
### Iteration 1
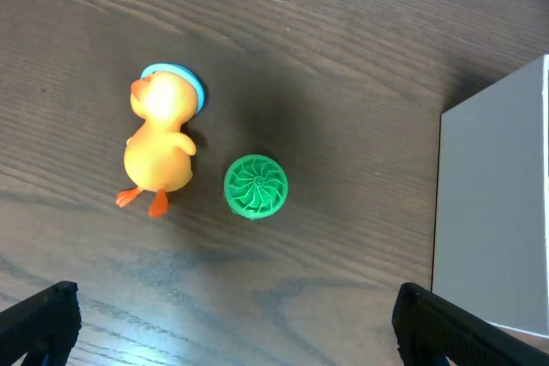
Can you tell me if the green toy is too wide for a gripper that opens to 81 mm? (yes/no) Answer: no

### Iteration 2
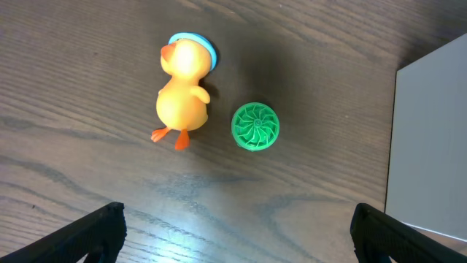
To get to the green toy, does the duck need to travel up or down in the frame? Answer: down

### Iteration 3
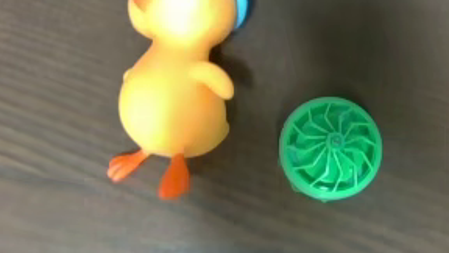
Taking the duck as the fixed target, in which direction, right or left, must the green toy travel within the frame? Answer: left
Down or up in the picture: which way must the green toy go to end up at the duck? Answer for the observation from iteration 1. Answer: up
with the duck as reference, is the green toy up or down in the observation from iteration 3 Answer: down
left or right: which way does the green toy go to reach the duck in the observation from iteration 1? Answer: left
